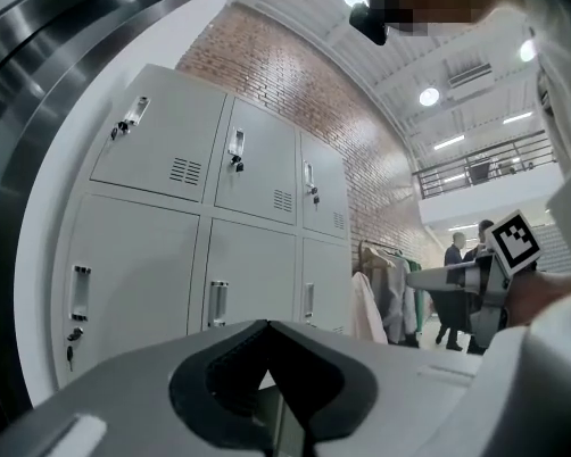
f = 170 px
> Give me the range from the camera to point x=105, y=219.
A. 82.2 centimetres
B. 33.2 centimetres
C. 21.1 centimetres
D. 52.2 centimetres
C
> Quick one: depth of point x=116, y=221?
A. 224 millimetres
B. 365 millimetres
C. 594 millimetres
A
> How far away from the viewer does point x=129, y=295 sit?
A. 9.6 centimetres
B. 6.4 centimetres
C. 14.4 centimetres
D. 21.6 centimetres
D
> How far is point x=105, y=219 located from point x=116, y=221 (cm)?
2.3 centimetres
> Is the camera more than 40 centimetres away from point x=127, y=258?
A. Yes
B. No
B
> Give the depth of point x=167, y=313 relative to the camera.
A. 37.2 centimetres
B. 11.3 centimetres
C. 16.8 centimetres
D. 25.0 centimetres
D
